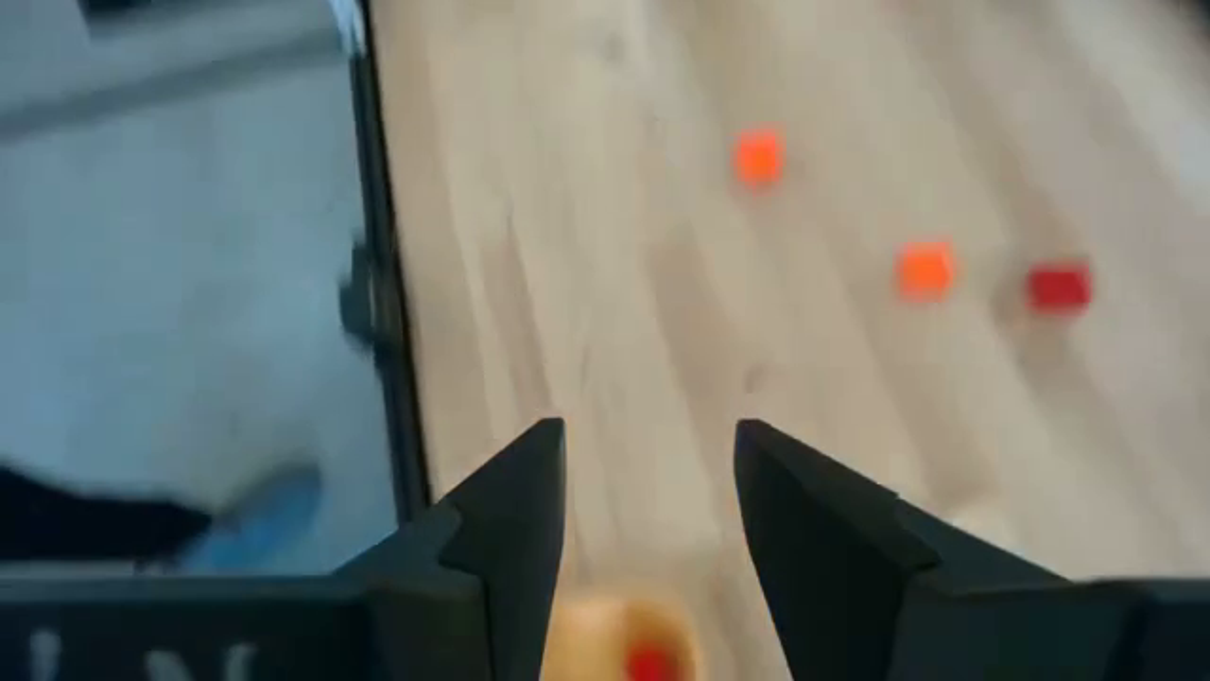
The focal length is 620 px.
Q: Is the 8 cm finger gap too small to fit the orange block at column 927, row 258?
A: No
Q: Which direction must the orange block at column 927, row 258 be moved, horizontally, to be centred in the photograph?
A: Left
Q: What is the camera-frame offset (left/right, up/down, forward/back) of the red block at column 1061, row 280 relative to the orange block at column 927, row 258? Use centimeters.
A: Right: 8.4 cm, then down: 1.9 cm, then back: 2.6 cm
